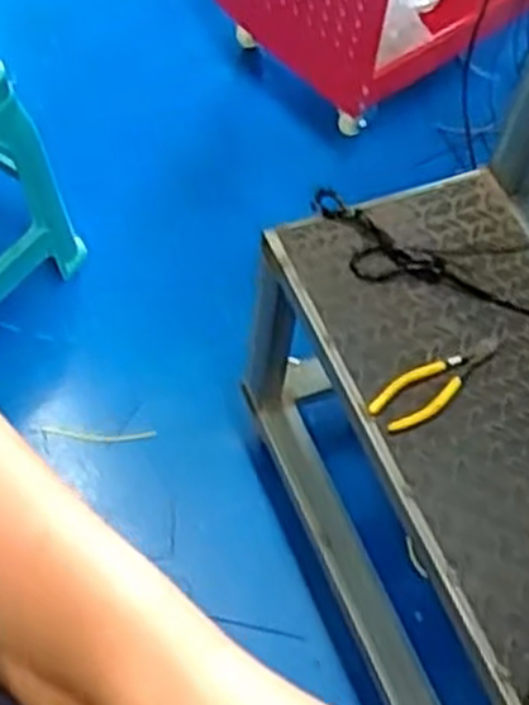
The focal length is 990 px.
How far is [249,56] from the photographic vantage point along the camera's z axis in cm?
181.2

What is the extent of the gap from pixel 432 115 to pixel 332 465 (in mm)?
723

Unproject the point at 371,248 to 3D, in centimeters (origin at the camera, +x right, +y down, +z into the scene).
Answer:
(11.9, -11.6, 110.2)

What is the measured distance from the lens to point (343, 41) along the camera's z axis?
1.580 meters

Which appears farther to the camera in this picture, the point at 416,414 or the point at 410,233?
the point at 410,233

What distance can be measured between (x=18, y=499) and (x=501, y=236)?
3.073ft

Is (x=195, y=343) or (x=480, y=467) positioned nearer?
(x=480, y=467)

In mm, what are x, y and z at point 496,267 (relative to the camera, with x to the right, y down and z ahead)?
(259, -95, 1113)

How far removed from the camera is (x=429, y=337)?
1.069m

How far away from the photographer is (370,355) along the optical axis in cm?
105.6

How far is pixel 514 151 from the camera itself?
1106 mm

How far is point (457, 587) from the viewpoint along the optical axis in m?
0.940

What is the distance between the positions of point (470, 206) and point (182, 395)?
596 mm

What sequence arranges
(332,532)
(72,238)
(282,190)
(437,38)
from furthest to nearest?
1. (282,190)
2. (437,38)
3. (72,238)
4. (332,532)

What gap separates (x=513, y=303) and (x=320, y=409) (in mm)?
409

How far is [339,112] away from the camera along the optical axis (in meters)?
1.726

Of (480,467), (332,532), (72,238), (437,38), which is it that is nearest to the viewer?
(480,467)

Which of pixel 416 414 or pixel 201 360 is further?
pixel 201 360

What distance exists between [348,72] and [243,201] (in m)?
0.473

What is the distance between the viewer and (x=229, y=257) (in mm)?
1961

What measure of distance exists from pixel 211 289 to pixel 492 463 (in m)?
0.749

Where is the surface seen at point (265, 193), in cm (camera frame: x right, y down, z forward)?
(0.1, -33.2, 204.4)

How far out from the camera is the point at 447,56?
1.757 metres
